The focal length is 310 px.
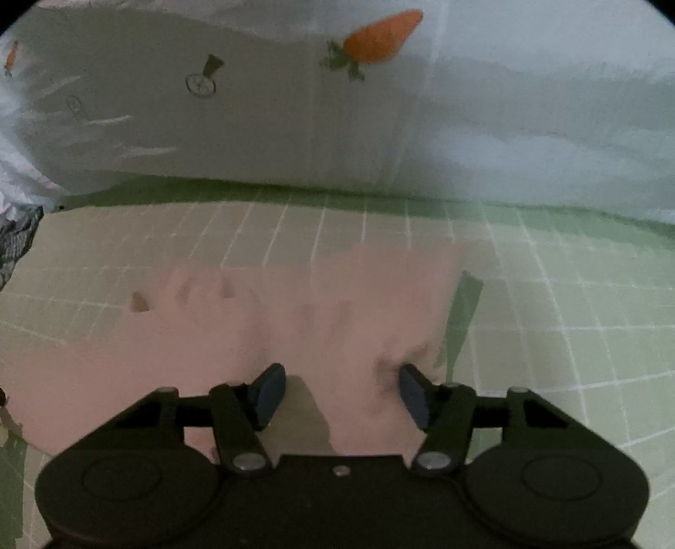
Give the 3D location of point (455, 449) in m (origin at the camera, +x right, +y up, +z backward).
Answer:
(0.024, -0.033, -0.058)

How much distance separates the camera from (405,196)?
27.7 cm

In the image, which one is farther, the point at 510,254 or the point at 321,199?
the point at 321,199

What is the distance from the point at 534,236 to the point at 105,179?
1.675 ft

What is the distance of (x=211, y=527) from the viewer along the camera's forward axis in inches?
1.53

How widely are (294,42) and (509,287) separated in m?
0.228

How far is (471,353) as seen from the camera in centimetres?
17.9

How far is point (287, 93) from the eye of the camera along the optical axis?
192mm

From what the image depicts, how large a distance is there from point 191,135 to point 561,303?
345 mm

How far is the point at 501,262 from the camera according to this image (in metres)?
0.227

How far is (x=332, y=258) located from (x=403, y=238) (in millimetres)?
62

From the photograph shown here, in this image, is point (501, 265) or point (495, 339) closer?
point (495, 339)

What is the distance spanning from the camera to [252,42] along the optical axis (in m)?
0.155

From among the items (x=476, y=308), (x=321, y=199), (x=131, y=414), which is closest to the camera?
(x=131, y=414)

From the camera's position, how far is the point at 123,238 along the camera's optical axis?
0.290 meters

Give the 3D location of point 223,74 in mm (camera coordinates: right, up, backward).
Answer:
(-89, 163, -180)

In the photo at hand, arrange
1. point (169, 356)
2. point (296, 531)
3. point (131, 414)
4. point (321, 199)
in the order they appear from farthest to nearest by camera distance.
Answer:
point (321, 199)
point (169, 356)
point (131, 414)
point (296, 531)

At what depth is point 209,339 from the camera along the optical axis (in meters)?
0.178

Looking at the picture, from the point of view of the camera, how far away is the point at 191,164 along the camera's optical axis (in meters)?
0.278

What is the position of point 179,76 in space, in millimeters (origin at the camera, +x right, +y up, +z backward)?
(-131, 173, -182)

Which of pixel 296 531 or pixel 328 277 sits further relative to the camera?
pixel 328 277

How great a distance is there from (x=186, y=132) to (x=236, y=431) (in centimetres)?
27.6

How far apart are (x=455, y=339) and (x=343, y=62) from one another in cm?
19.1
